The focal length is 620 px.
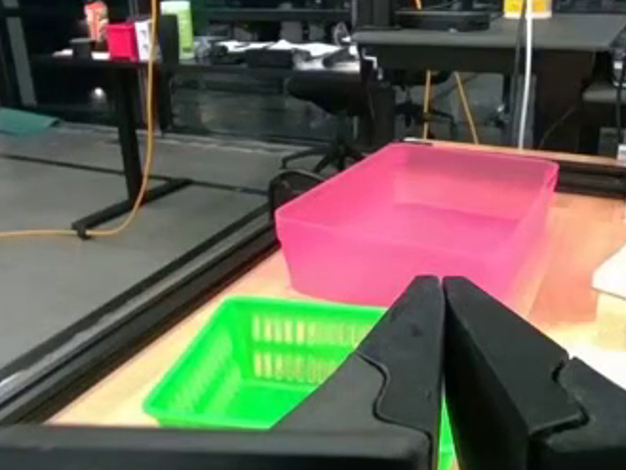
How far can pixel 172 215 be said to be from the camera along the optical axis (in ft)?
9.821

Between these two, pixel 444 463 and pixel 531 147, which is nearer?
pixel 444 463

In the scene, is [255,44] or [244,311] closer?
[244,311]

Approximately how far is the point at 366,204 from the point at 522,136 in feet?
1.645

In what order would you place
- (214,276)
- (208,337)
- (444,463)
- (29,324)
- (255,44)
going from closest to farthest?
(444,463)
(208,337)
(214,276)
(29,324)
(255,44)

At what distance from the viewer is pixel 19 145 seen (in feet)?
13.937

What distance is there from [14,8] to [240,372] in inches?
188.57

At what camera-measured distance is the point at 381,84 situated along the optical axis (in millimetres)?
1219

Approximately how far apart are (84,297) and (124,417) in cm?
205.8

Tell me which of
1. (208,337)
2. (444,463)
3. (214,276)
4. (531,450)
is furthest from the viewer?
(214,276)

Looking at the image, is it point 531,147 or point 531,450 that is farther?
point 531,147

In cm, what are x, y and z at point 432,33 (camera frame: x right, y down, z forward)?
(22.7, -38.0, 112.7)

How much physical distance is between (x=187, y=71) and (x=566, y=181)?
1.883 meters

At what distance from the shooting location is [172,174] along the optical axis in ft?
11.728

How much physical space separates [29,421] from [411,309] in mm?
348

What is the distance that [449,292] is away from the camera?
3.81 inches

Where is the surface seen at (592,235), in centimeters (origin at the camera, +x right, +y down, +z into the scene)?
(28.1, 0.0, 59.6)

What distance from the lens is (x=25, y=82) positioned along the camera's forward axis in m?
4.618

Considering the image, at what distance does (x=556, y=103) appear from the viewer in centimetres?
99.5

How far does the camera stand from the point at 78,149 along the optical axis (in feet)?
13.500

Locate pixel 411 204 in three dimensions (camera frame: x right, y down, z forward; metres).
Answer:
(0.112, -0.035, 0.685)

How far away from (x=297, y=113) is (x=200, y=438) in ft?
12.496

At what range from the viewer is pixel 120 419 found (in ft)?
1.232
